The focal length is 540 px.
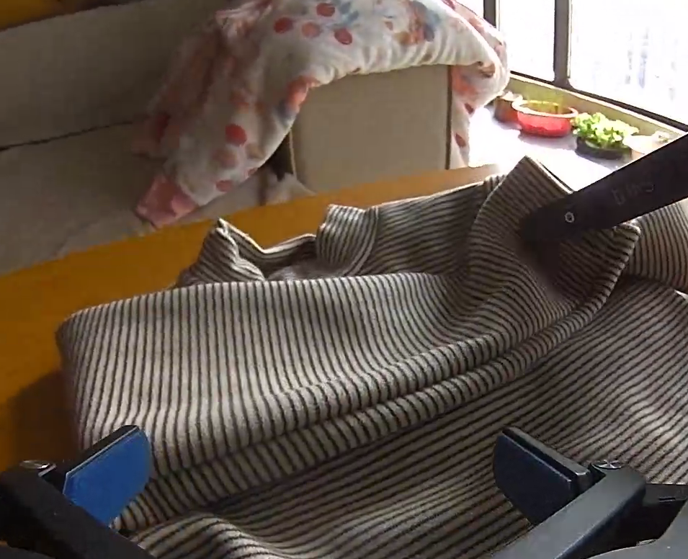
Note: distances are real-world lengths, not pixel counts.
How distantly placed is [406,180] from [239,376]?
31.2 cm

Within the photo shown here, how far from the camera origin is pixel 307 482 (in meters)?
0.167

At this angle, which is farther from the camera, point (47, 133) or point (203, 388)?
point (47, 133)

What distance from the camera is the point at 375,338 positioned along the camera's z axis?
0.213 m

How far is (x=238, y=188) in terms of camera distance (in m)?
0.665

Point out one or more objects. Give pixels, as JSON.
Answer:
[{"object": "beige striped garment", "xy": [318, 374]}]

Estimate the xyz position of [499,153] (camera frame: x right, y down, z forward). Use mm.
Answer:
(692, -563, 2287)

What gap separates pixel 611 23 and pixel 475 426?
2.957 meters

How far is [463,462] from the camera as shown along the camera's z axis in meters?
0.172

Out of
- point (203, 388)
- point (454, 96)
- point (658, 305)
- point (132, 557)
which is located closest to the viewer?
point (132, 557)

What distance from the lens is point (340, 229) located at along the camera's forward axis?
0.290 metres

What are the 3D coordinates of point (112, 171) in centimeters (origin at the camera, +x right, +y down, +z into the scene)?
(-35.4, -16.9, 76.4)

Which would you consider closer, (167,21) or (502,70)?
(502,70)

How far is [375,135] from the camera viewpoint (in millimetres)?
697

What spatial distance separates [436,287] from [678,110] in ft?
8.817

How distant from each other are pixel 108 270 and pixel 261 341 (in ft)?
0.650

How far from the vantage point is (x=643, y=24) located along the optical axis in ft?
7.199

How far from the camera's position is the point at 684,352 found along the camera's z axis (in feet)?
0.663
